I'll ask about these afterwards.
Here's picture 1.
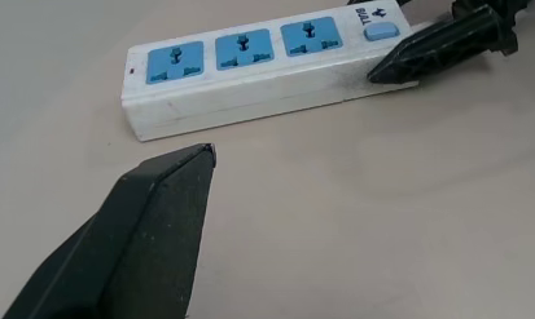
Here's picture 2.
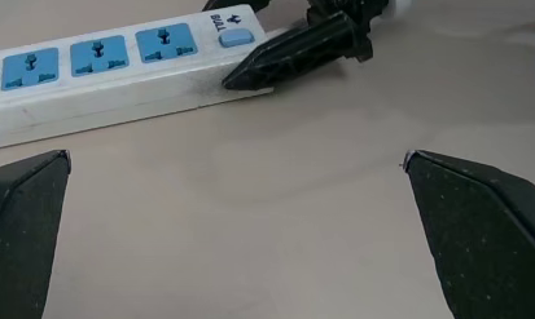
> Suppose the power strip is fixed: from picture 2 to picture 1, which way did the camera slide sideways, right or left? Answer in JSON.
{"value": "left"}
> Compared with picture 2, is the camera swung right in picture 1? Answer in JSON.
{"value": "no"}
